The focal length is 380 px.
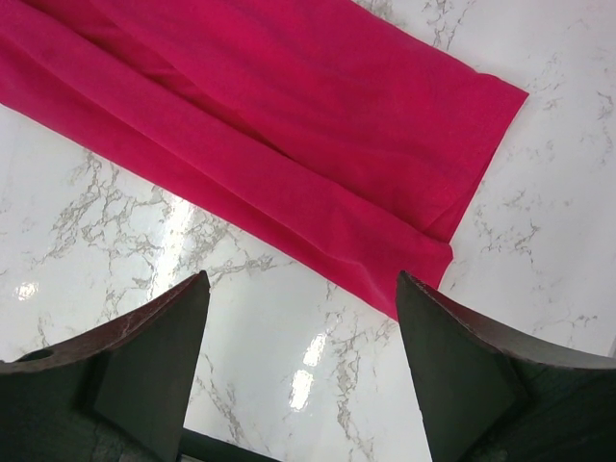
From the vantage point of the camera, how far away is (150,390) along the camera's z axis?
9.4 centimetres

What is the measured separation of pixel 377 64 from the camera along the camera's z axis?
0.28 meters

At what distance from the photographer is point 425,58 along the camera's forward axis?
280 mm

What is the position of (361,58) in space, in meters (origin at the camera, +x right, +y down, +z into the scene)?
(0.042, -0.131, 0.282)

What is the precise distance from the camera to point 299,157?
0.948 ft

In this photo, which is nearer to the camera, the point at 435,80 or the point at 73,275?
the point at 435,80

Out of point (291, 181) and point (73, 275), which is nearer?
point (291, 181)

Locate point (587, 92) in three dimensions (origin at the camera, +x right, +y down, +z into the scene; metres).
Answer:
(0.212, -0.105, 0.281)

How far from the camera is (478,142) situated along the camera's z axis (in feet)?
0.94

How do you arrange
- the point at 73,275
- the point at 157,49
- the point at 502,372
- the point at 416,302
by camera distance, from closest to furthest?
the point at 502,372
the point at 416,302
the point at 157,49
the point at 73,275

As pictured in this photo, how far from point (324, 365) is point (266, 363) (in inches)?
1.92

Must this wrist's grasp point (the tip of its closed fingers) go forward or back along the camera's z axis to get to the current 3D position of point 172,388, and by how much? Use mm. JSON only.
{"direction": "back", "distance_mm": 40}

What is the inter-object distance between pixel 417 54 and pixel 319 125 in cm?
9.0

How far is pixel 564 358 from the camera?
0.07 meters

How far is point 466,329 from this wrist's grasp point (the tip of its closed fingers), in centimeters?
7.2

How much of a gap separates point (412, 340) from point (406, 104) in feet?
0.70

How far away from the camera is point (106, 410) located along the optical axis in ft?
0.24

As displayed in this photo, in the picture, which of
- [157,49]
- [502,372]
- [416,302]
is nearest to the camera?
[502,372]

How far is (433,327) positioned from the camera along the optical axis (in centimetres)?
10.6

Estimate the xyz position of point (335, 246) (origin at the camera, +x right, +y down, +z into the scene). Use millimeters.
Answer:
(22, 11, 278)

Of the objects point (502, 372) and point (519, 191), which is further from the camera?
point (519, 191)

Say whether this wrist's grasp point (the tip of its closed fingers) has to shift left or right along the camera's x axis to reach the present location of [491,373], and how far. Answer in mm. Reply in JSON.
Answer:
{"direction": "right", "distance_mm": 38}

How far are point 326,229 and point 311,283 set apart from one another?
2.05 inches

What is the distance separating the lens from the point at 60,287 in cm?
32.0

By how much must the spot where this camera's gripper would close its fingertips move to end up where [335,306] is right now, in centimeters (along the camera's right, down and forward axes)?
(2.6, 4.0, 15.7)

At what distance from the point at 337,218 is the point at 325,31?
140 millimetres

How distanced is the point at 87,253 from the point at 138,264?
0.05 m
